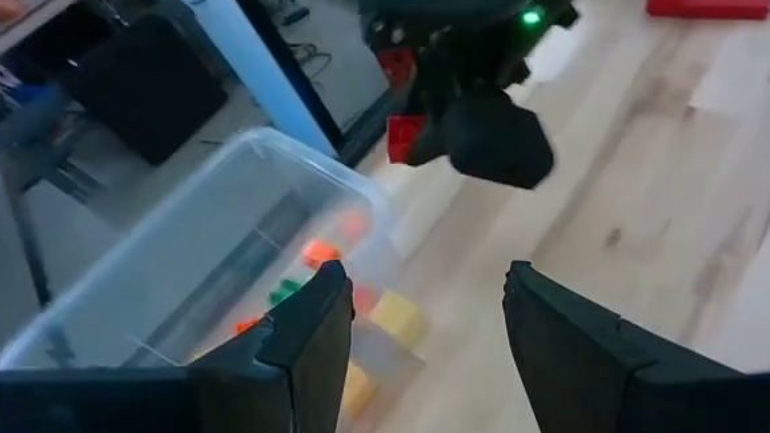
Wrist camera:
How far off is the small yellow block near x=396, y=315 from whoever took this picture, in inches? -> 13.3
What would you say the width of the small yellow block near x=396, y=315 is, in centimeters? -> 2.9
